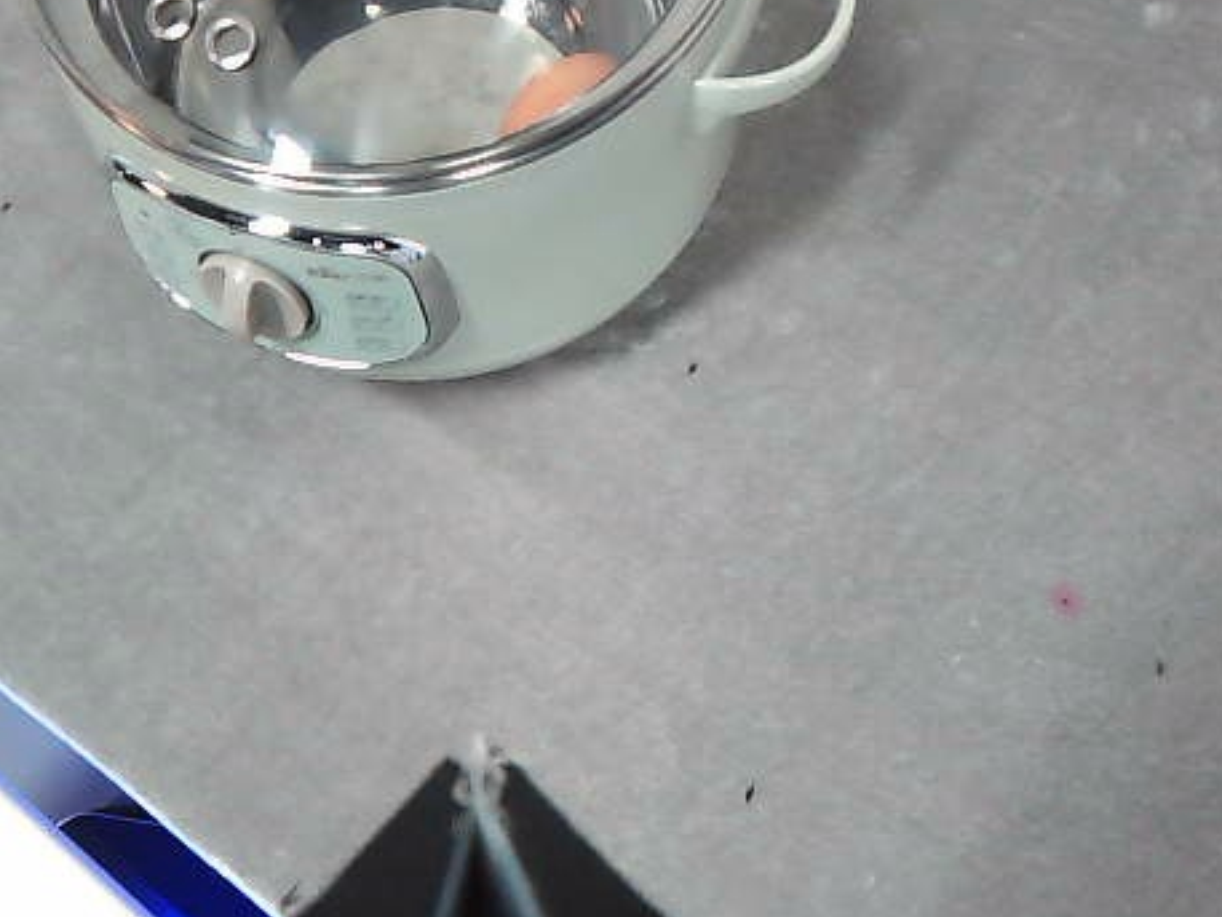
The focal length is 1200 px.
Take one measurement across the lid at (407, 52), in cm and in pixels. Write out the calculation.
True size ≈ 19.4 cm
Edges: (54, 52), (675, 52)
Size in pixels = 675 - 54 = 621 px
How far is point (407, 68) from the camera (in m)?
0.504
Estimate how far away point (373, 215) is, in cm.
35.9
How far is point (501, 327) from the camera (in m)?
0.421
